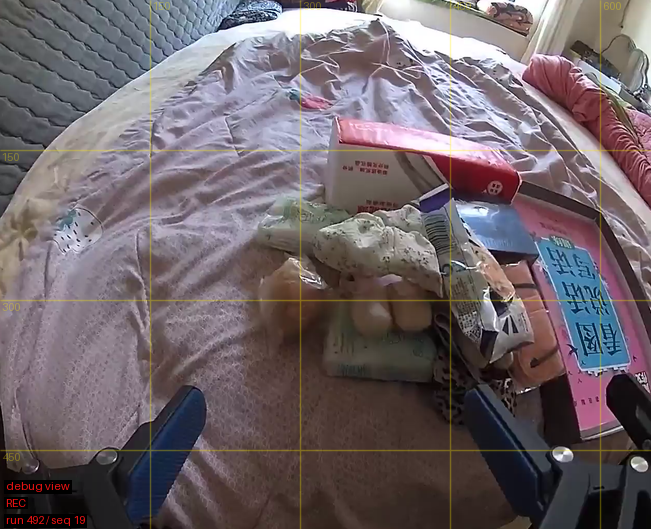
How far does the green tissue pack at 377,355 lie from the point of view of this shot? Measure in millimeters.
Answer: Approx. 191 millimetres
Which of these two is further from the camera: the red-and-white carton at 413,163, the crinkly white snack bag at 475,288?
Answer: The red-and-white carton
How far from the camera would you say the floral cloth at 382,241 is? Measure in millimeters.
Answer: Approx. 159 millimetres
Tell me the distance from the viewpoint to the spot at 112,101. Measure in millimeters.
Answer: Approx. 443 millimetres
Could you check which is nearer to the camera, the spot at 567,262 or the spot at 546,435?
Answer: The spot at 546,435
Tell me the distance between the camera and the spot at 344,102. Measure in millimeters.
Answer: Approx. 474 millimetres
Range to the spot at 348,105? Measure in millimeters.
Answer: Approx. 462 millimetres
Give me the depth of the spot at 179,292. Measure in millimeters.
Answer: Approx. 224 millimetres
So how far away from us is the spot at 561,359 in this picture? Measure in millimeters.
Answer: Approx. 176 millimetres
